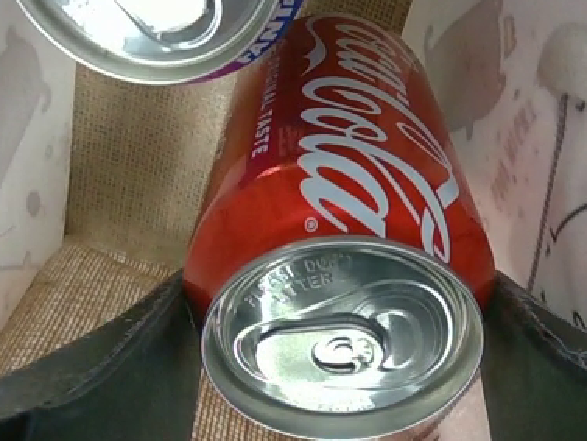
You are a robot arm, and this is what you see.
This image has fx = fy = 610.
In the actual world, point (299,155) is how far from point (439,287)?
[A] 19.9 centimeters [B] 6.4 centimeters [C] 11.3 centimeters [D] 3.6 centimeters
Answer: D
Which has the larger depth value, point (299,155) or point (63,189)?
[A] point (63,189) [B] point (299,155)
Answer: A
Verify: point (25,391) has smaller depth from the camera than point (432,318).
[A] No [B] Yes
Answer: B
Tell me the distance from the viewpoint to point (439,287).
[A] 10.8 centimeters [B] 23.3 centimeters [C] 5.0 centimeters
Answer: A
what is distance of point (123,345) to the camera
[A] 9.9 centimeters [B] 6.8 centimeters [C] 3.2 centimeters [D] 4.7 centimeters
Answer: A
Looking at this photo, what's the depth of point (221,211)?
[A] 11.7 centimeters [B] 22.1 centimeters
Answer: A
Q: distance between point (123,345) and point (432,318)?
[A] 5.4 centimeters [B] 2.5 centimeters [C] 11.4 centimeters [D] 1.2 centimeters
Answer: A
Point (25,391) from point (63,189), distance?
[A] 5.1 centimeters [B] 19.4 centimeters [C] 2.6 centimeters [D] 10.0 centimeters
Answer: B
